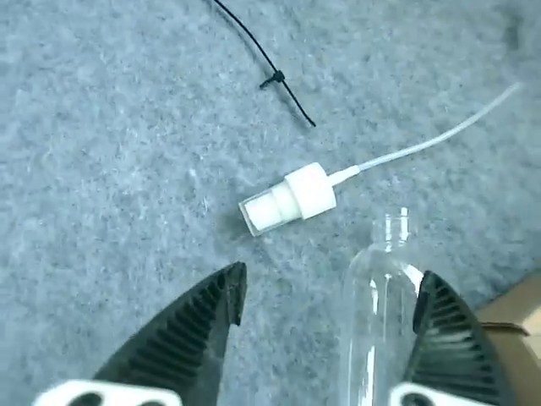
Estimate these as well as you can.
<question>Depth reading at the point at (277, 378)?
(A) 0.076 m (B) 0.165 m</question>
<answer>B</answer>
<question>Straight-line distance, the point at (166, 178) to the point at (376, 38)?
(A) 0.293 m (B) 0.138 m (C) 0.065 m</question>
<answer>B</answer>
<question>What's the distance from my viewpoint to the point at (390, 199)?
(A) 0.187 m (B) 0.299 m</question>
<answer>A</answer>
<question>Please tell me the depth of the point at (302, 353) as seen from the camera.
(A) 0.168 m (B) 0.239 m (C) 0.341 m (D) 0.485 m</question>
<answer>A</answer>
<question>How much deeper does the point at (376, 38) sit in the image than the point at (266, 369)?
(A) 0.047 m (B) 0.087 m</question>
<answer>A</answer>
